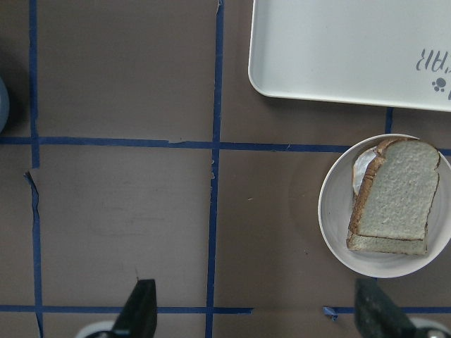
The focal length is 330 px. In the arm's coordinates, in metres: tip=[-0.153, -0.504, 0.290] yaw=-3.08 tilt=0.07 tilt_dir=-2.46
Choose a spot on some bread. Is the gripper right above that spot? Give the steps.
Bread: pixel (398, 186)
Going straight down, the gripper lands at: (225, 197)
Error right in the image ≈ 0.222 m
Error up in the image ≈ 0.013 m
Image right, in the arm's axes = (cos(yaw), sin(yaw)) = (cos(-3.08), sin(-3.08)) = (-0.998, -0.062)
Image up, in the arm's axes = (-sin(yaw), cos(yaw)) = (0.062, -0.998)
Move = error right × image right + error up × image up = 0.222 × (-0.998, -0.062) + 0.013 × (0.062, -0.998) = (-0.221, -0.027) m
Target = tip + move = (-0.153, -0.504) + (-0.221, -0.027) = (-0.374, -0.531) m
Length of the move = √((-0.221)² + (-0.027)²) = 0.223 m
Lined up (within 0.02 m)? 0.223 ≥ 0.02, so no
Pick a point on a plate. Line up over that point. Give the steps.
Plate: pixel (335, 195)
Going straight down, the gripper lands at: (225, 197)
Error right in the image ≈ 0.156 m
Error up in the image ≈ -0.002 m
Image right, in the arm's axes = (cos(yaw), sin(yaw)) = (cos(-3.08), sin(-3.08)) = (-0.998, -0.062)
Image up, in the arm's axes = (-sin(yaw), cos(yaw)) = (0.062, -0.998)
Move = error right × image right + error up × image up = 0.156 × (-0.998, -0.062) + (-0.002) × (0.062, -0.998) = (-0.156, -0.008) m
Target = tip + move = (-0.153, -0.504) + (-0.156, -0.008) = (-0.309, -0.512) m
Length of the move = √((-0.156)² + (-0.008)²) = 0.156 m
Lined up already (within 0.02 m)? 0.156 ≥ 0.02, so no
